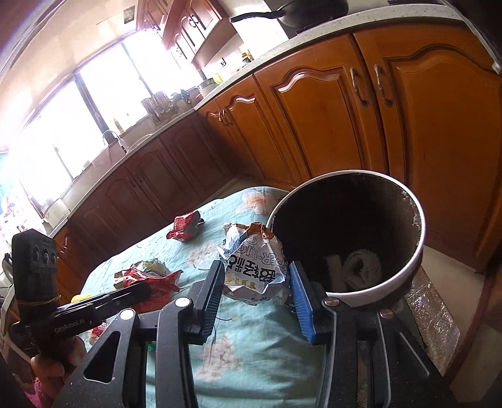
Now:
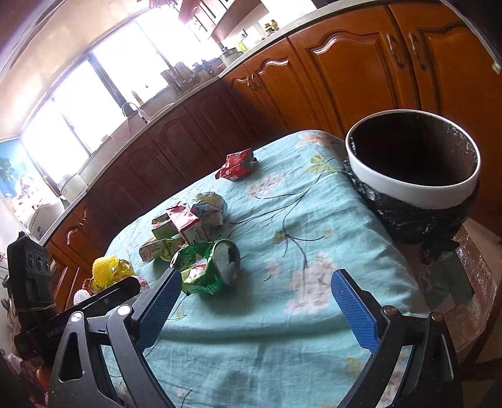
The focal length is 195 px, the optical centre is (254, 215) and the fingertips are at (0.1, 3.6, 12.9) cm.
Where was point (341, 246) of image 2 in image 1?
[242, 331]
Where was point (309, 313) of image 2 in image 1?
[206, 380]
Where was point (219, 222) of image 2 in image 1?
[162, 287]
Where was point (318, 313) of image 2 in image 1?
[211, 382]
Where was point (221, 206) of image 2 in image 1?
[163, 273]
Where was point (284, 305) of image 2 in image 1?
[195, 369]
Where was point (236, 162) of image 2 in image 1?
[181, 227]
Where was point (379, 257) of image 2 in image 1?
[269, 349]
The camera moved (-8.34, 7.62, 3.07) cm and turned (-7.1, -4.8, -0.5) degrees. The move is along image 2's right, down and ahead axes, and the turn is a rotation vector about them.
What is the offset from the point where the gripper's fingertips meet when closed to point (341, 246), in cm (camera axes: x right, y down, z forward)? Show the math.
Match in image 1: (242, 331)
Lens distortion: too large to triangulate
Depth by eye ≈ 17.5 cm
Right of the camera ≈ 8.5 cm
Down from the camera ≈ 3.0 cm
From the fingertips = (right, down, depth) − fingertips = (8.5, 3.0, 17.5) − (0.1, 3.6, 12.9) = (8.4, -0.6, 4.6) cm
Between the fingers? no
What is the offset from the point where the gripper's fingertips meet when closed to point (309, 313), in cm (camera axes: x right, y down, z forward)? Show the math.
Match in image 1: (206, 380)
Lens distortion: too large to triangulate
Depth by eye ≈ 14.0 cm
Right of the camera ≈ 4.5 cm
Down from the camera ≈ 7.9 cm
From the fingertips = (right, down, depth) − fingertips = (4.5, 7.9, 14.0) − (0.1, 3.6, 12.9) = (4.4, 4.3, 1.1) cm
Between the fingers? no
